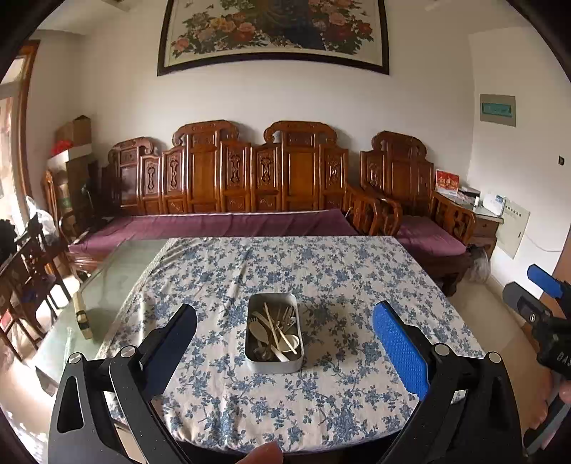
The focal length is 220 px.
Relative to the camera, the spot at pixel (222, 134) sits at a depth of 55.1 in.
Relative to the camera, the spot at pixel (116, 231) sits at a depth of 49.1 in.
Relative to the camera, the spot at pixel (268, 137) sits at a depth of 56.3 in.
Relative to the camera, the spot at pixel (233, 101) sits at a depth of 52.4 in.
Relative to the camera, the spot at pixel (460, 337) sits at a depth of 17.4 in.
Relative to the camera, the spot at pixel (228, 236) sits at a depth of 47.7 in.
